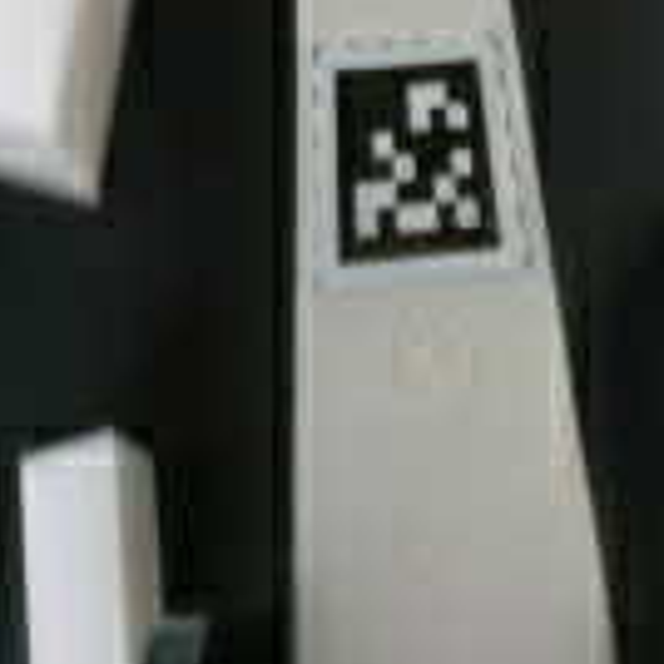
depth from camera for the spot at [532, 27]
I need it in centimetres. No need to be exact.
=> About 22 centimetres
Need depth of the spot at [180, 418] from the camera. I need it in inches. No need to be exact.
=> About 8 inches
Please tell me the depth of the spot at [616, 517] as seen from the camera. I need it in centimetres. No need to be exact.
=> About 20 centimetres
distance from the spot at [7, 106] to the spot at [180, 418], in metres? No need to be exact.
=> About 0.06 metres
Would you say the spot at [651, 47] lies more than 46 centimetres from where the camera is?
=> No
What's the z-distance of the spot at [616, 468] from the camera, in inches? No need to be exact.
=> About 8 inches
